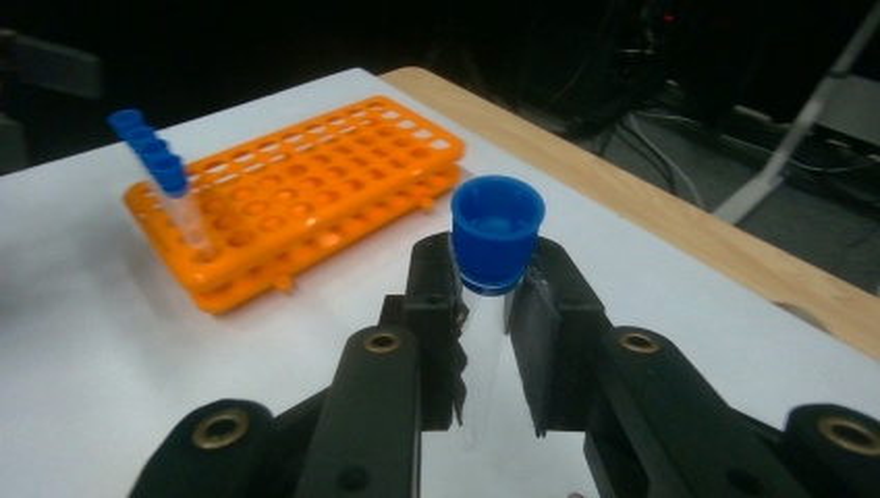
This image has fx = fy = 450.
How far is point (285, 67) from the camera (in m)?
1.168
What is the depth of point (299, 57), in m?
1.192
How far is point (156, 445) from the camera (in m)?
0.246
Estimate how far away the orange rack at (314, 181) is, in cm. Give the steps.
True size ≈ 23.9 cm
Edge pixels: (160, 255), (462, 144)
Size in pixels = √((462 - 160)² + (255 - 144)²) = 322 px
Depth = focal length × true size / size in pixels = 450 × 23.9 / 322 = 33.4 cm
